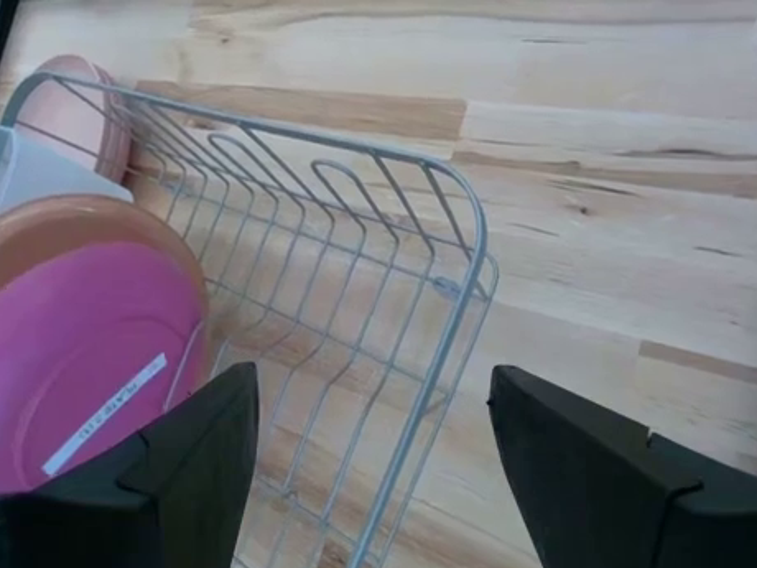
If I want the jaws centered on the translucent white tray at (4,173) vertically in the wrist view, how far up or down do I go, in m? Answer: up: 0.010
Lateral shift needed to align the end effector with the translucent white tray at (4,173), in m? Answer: left: 0.231
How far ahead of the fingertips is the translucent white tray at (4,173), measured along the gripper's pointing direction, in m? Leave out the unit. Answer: 0.267
